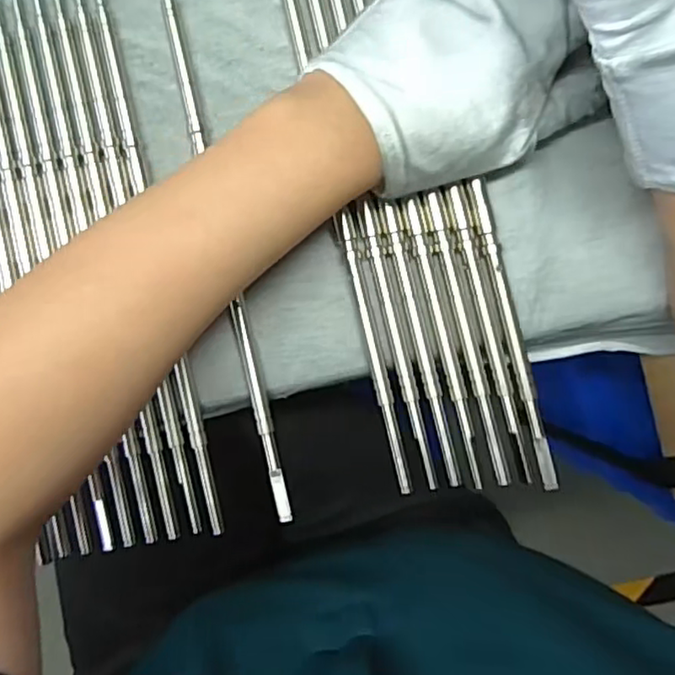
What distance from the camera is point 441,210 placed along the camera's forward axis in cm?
27.7

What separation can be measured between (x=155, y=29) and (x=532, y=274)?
0.21 m

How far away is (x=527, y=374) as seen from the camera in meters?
0.28

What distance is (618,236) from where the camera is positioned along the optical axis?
0.946 ft

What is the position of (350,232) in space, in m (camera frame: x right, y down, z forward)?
(0.004, -0.049, 0.276)

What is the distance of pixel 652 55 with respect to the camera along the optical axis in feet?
0.62

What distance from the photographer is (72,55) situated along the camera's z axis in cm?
26.8

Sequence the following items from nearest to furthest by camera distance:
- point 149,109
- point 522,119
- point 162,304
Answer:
point 162,304, point 522,119, point 149,109

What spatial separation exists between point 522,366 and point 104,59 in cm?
23.5

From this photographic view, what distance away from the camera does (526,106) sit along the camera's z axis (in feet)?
0.81

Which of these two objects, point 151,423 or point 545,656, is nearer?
point 545,656

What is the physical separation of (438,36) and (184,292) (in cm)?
13.9

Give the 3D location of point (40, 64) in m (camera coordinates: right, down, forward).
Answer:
(-0.142, -0.131, 0.267)

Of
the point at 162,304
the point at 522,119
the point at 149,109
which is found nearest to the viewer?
the point at 162,304

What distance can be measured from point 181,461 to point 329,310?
0.308ft

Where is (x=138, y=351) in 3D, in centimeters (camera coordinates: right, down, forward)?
(-6.5, 0.3, 19.5)

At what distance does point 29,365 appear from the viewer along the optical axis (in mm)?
178

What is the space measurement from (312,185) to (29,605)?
0.17 meters

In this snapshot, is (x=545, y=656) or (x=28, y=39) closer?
(x=545, y=656)

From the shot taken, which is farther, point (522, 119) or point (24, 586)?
point (522, 119)

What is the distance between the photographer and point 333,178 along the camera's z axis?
22.6 centimetres

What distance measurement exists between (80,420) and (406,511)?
0.893 ft

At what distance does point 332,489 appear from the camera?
40.9cm
